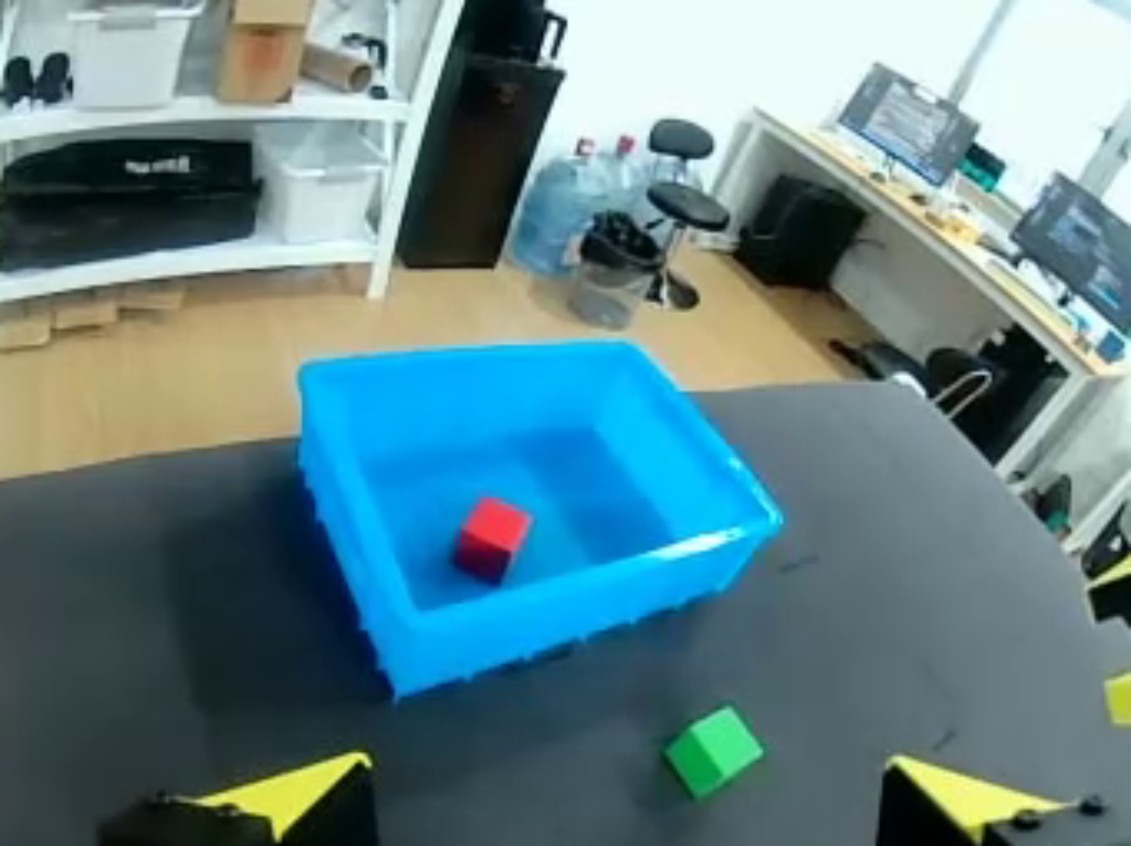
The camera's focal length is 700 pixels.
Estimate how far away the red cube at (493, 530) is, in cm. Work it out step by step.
Actual size ≈ 4.4 cm
Opposite edges: (471, 576), (508, 502)
Apparent size = √((508 − 471)² + (576 − 502)²) = 83 px
Distance = focal length × actual size / apparent size = 700 × 4.4 / 83 = 37.1 cm
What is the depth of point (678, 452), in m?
0.43
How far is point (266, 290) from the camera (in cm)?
161.0
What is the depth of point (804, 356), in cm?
254.2
